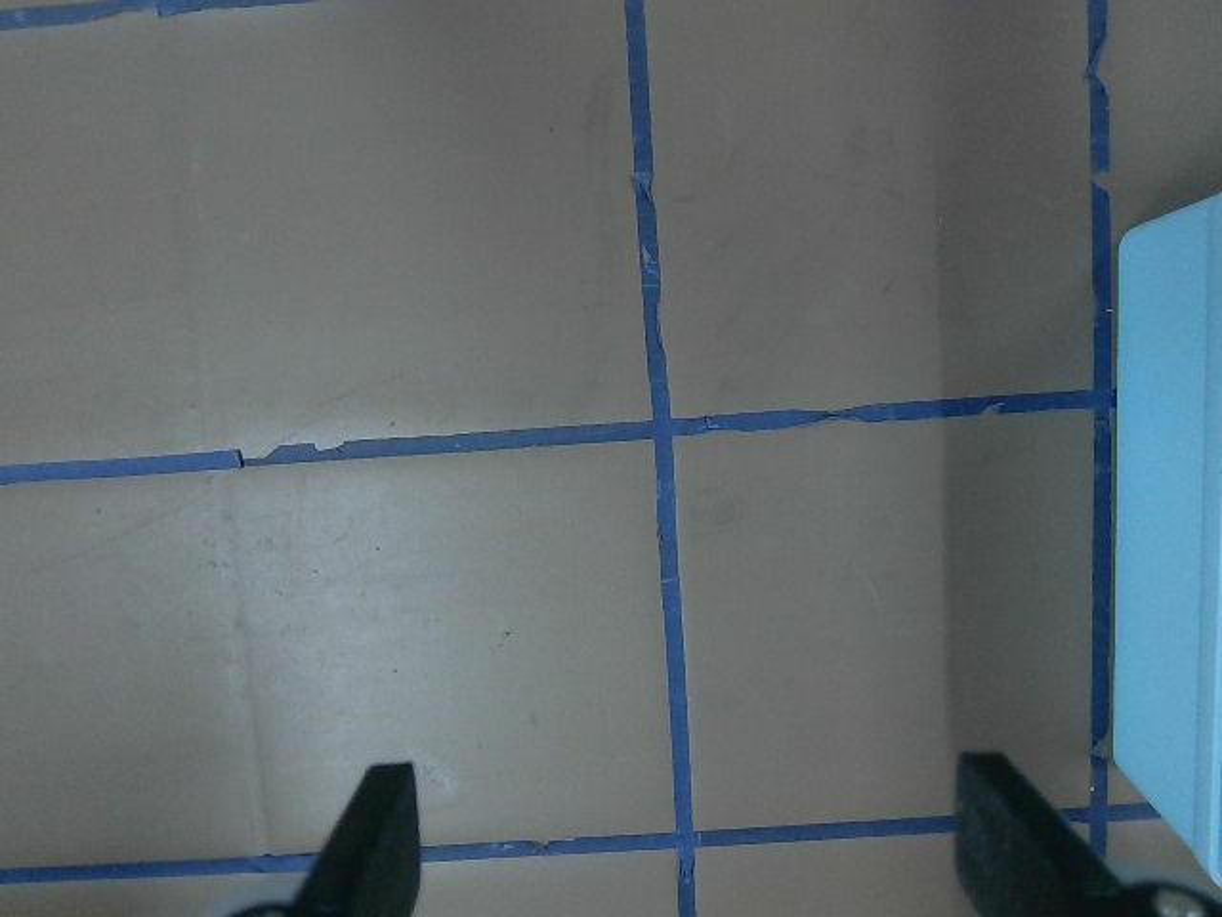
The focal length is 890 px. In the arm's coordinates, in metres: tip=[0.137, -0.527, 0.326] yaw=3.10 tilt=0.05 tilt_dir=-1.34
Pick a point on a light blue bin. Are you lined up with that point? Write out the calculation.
Light blue bin: pixel (1169, 425)
Spot straight below the gripper: (647, 526)
Offset right in the image ≈ 0.255 m
Offset up in the image ≈ 0.052 m
Image right, in the arm's axes = (cos(yaw), sin(yaw)) = (cos(3.10), sin(3.10)) = (-0.999, 0.042)
Image up, in the arm's axes = (-sin(yaw), cos(yaw)) = (-0.042, -0.999)
Move = offset right * image right + offset up * image up = 0.255 * (-0.999, 0.042) + 0.052 * (-0.042, -0.999) = (-0.257, -0.041) m
Goal = tip + move = (0.137, -0.527) + (-0.257, -0.041) = (-0.120, -0.568) m
Distance to move = sqrt((-0.257)^2 + (-0.041)^2) = 0.260 m
Lined up (within 0.02 m)? 0.260 >= 0.02, so no
